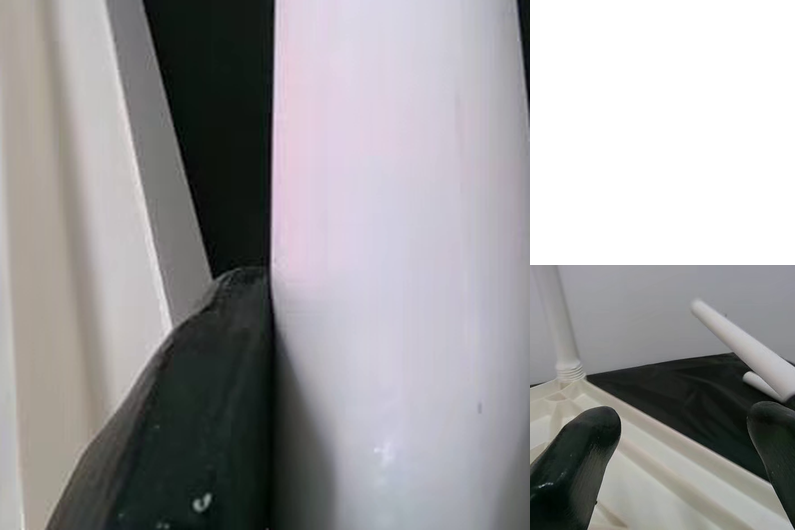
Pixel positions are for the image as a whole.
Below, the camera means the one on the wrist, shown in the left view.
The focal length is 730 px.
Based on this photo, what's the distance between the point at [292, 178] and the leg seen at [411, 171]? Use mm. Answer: approx 15 millimeters
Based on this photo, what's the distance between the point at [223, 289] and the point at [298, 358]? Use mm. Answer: approx 13 millimeters
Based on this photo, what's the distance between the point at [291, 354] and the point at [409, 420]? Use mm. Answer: approx 15 millimeters
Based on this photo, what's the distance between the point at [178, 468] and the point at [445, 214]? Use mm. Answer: approx 38 millimeters
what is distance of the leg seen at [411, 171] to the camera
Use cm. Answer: Somewhere near 8.0 centimeters.
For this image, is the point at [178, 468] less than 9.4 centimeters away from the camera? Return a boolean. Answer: true
